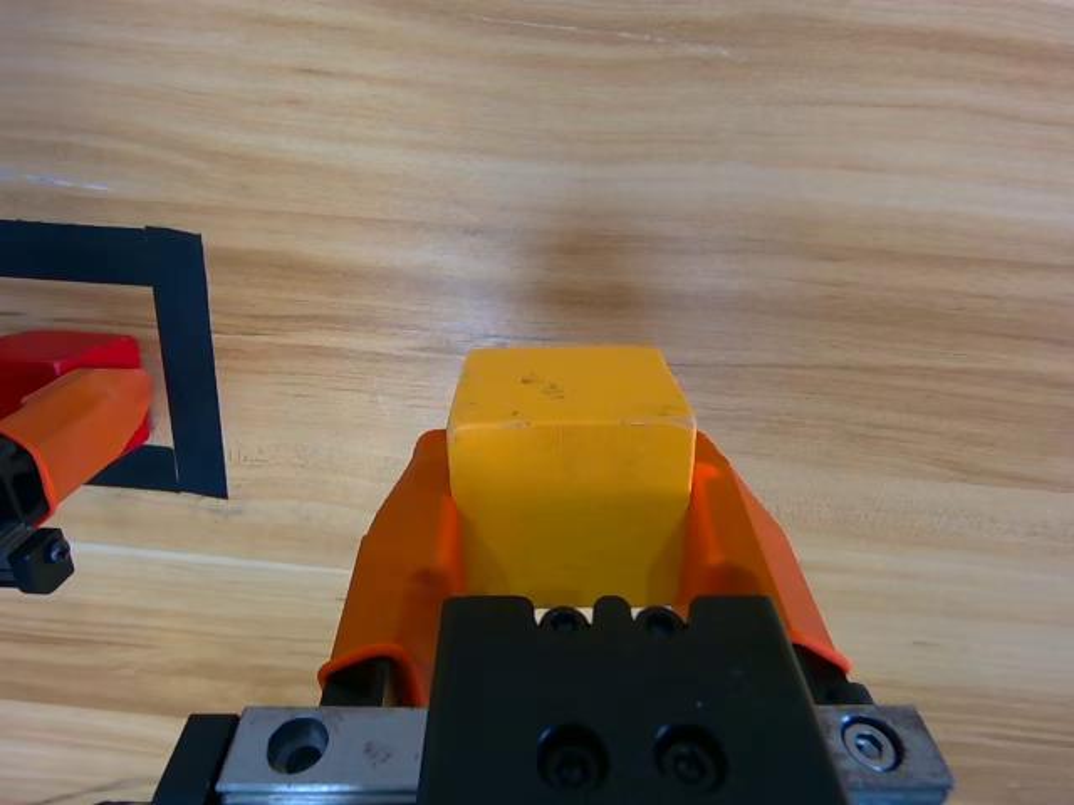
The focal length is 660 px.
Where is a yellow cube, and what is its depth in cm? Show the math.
Location: (568, 436)
Endpoints: (450, 477), (690, 477)
Span in pixels = 690 - 450 = 240 px
True span ≈ 4.2 cm
Depth = focal length · true span / span in pixels = 660 · 4.2 / 240 = 11.6 cm
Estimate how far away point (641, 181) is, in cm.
20.8
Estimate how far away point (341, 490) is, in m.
0.26
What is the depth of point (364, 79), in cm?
20.2
